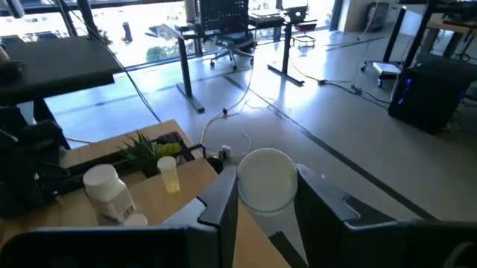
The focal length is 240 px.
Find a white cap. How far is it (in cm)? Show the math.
Position in the image: (136, 219)
Endpoints: (126, 219), (146, 219)
Span in the image = 146 - 126 = 20 px
True span ~ 2.4 cm
Distance = focal length * true span / span in the image = 240 * 2.4 / 20 = 28.8 cm
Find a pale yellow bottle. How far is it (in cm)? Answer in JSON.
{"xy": [166, 163], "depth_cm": 36.7}
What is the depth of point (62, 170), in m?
0.59
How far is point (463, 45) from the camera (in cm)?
269.9
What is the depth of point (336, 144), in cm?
203.8
